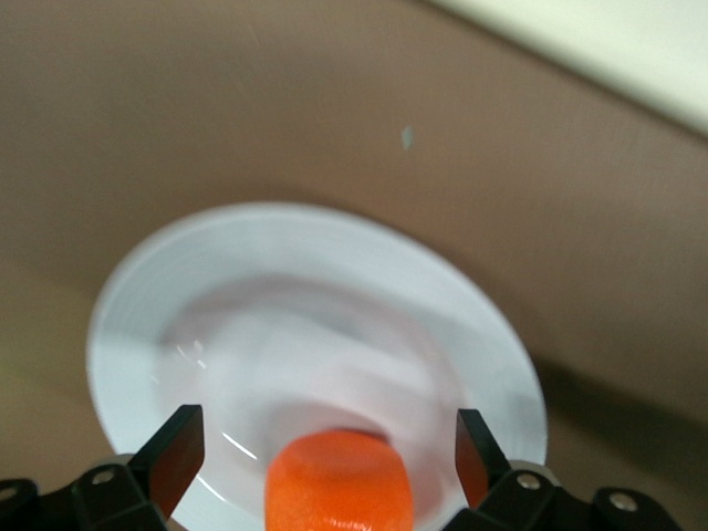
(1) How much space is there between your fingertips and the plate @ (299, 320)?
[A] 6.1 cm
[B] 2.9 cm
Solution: A
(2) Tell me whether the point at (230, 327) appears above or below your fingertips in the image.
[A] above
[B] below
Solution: A
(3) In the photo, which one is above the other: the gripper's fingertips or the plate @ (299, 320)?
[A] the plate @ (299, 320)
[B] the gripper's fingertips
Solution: A
